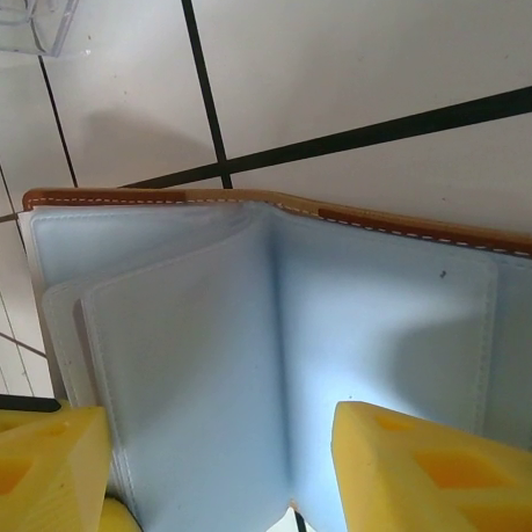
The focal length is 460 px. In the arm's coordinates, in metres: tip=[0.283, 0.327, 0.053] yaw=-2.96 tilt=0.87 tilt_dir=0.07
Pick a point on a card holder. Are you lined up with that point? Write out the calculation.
Card holder: at (362, 300)
Where the gripper would land if it went straight down: (328, 360)
Offset right in the image ≈ 0.007 m
Offset up in the image ≈ 0.020 m
Image right, in the arm's axes = (cos(yaw), sin(yaw)) = (cos(-2.96), sin(-2.96)) = (-0.984, -0.181)
Image up, in the arm's axes = (-sin(yaw), cos(yaw)) = (0.181, -0.984)
Move = offset right · image right + offset up · image up = 0.007 · (-0.984, -0.181) + 0.020 · (0.181, -0.984) = (-0.003, -0.021) m
Goal = tip + move = (0.283, 0.327) + (-0.003, -0.021) = (0.280, 0.306) m
Distance to move = √((-0.003)² + (-0.021)²) = 0.021 m
Lined up (within 0.02 m)? 0.021 ≥ 0.02, so no
